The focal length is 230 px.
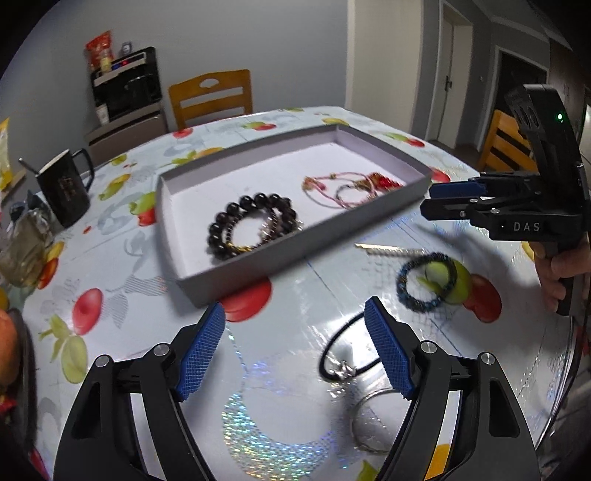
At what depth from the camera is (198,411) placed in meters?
0.105

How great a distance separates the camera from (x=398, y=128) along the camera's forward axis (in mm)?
2004

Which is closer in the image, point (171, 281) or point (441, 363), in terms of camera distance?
point (441, 363)

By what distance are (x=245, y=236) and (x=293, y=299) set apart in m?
0.079

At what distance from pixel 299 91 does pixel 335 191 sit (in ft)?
4.681

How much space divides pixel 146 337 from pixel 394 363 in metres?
0.169

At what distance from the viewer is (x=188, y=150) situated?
1.283 feet

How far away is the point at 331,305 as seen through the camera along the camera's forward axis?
0.162 metres

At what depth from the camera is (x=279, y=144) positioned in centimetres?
31.6

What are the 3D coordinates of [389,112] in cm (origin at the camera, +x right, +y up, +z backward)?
(91.7, 130.1, -183.5)

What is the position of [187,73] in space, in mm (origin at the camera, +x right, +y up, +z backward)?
(-616, 973, -913)

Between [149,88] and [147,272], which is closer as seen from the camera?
[147,272]

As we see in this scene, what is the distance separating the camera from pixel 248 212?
23.3 cm

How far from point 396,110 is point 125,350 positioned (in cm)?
255.5

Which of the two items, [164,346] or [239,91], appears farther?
[239,91]

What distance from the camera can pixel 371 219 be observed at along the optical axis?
0.212 m

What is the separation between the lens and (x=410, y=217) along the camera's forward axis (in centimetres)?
23.0

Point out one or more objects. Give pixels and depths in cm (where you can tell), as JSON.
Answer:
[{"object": "fruit-print table", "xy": [110, 259], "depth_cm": 19.5}, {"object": "silver charm", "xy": [344, 370], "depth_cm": 12.6}, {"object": "blue-black bracelet", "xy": [424, 281]}, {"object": "pink cord bracelet", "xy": [332, 189]}, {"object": "dark bead bracelet", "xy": [251, 221]}, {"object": "grey tray", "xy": [240, 264], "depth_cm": 15.1}]
